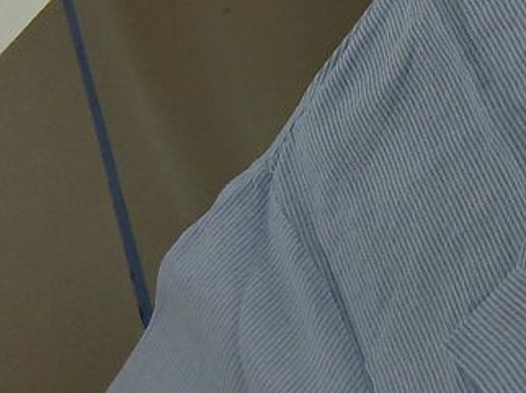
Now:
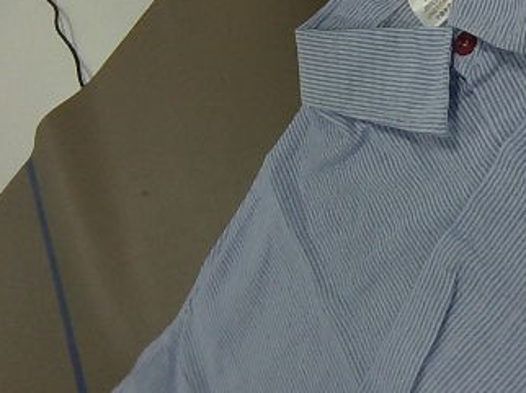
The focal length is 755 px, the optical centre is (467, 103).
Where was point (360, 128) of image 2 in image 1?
out of view
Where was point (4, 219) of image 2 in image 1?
[27, 56]
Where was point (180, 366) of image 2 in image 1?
[275, 203]
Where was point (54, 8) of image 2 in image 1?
out of view
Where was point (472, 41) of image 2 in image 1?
out of view
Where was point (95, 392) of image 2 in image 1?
[148, 245]
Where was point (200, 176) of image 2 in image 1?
out of view
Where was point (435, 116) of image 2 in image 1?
out of view
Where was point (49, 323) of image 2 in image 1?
[87, 170]
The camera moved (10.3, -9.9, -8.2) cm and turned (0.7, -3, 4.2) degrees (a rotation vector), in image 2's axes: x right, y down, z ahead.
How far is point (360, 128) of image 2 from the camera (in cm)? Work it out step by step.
Same point in image 1: out of view, so can't triangulate
Depth ≈ 39.6 cm
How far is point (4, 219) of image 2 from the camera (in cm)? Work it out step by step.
Same point in image 1: (27, 56)
Lens distortion: small
Corrected for the turn = (27, 56) rotated by (-0.7, 3, -4.2) degrees = (77, 96)
Parallax in y = 96 − 219 = -123 px
Pixels from centre = 96 − 103 = -7 px
Depth = (focal length × move down − pixels from centre × move ahead) / parallax = (755 × (-9.9) − (-7) × (-8.2)) / (-123) = (-7474.5 − 57.4) / (-123) = -7531.9 / (-123) = 61.2 cm
